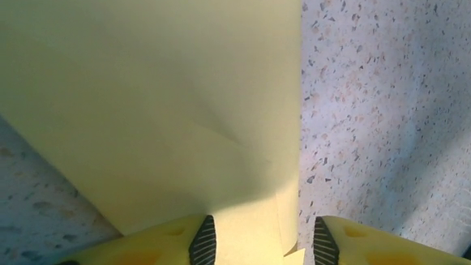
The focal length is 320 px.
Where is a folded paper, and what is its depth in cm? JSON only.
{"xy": [162, 82], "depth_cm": 7.1}
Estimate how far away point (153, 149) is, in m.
0.07
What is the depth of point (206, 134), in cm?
8.3
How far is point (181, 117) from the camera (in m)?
0.08
